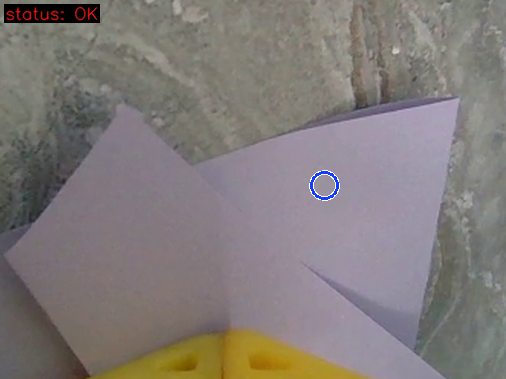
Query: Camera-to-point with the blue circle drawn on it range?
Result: The point with the blue circle drawn on it sits about 9 cm away.
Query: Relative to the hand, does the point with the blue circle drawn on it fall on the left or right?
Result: Right, no doubt.
